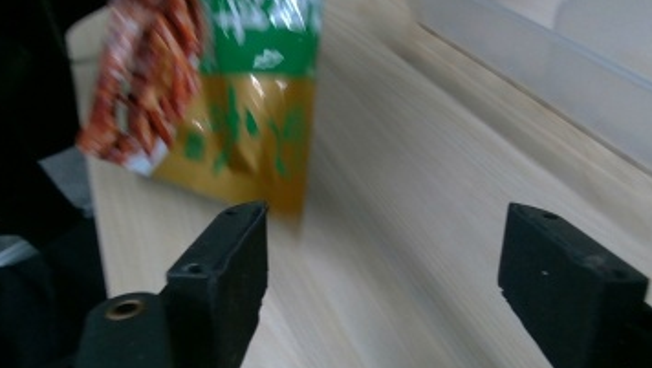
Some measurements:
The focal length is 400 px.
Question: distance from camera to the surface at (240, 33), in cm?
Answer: 17 cm

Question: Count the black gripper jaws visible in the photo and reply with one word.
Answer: Two

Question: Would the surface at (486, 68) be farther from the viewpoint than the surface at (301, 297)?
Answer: yes

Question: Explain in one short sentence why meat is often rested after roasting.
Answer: Resting lets the juices settle back through the meat, so less is lost when it is cut.

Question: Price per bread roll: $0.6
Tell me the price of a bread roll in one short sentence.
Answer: A bread roll costs $0.6.

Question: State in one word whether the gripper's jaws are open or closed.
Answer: Open

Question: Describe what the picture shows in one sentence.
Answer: A black two-jaw gripper is over a light wood-grain surface with a blurry green, gold and red food packet at the upper left and part of a clear plastic container at the upper right.

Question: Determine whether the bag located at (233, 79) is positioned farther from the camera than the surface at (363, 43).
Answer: no

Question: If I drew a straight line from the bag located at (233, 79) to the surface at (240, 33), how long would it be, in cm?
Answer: 2 cm

